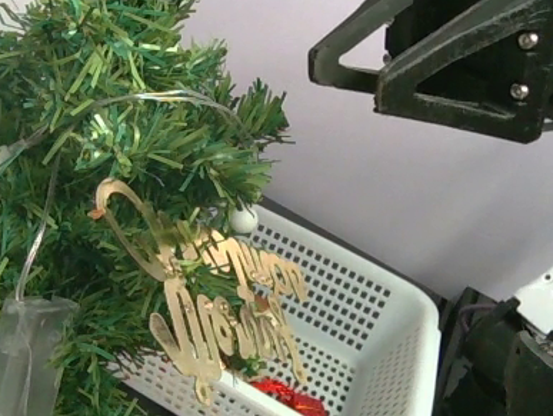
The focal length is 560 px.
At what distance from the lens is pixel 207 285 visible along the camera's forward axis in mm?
224

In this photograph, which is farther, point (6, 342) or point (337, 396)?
point (337, 396)

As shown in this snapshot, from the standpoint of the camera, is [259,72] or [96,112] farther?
[259,72]

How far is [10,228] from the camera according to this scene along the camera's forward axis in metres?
0.227

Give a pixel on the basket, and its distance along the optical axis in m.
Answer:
[385,392], 0.530 m

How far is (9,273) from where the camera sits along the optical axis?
223 millimetres

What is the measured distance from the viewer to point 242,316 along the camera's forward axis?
0.749ft

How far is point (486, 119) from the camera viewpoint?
0.231m

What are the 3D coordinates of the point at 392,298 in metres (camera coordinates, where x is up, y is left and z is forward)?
(-0.098, -0.125, 0.627)

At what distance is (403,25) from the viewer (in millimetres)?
266

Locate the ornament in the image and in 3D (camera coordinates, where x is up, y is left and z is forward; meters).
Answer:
[206, 298], at (-0.034, 0.027, 0.212)

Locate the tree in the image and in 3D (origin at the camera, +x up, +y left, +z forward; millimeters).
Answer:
(70, 199), at (4, 95, 255)

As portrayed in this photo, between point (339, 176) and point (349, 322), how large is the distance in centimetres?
35.0

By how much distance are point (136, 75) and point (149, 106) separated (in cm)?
1.9

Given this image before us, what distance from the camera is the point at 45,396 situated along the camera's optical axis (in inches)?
9.02

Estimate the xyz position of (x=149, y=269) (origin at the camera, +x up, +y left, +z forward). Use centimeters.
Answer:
(-2.1, 4.4, 19.3)

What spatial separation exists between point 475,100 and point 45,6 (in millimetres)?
183

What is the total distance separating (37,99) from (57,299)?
0.090 metres

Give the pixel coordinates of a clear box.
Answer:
(20, 399)

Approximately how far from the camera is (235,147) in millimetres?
259

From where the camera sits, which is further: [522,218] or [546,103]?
[522,218]
